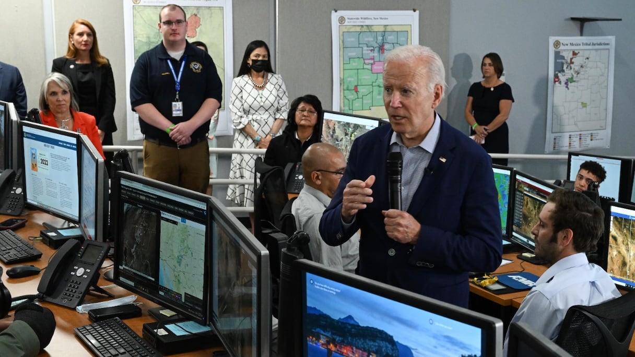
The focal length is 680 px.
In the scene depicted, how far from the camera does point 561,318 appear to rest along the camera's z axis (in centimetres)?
235

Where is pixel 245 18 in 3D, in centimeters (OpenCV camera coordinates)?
(-70, -156, 666)

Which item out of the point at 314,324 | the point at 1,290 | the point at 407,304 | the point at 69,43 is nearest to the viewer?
the point at 407,304

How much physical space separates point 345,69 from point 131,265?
500cm

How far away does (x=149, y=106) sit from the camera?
4.58 meters

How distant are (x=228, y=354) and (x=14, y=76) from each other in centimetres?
432

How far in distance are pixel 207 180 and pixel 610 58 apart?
568cm

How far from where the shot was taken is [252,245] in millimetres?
1641

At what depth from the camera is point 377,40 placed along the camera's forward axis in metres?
7.19

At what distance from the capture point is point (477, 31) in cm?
765

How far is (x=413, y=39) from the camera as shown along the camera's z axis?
735 centimetres

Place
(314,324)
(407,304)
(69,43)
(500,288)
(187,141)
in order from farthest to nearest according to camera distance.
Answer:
(69,43), (187,141), (500,288), (314,324), (407,304)

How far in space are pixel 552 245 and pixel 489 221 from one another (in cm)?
68

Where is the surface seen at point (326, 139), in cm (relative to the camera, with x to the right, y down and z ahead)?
(6, -27, 464)

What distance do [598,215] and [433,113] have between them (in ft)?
2.89

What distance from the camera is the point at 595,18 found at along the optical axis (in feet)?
26.5

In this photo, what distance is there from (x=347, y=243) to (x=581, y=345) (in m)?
1.18

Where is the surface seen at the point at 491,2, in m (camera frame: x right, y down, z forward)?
(1.96, -1.98, 7.68)

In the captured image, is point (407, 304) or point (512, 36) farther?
point (512, 36)

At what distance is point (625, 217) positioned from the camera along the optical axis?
2.94m

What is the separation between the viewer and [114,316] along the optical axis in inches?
92.8

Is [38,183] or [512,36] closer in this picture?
[38,183]
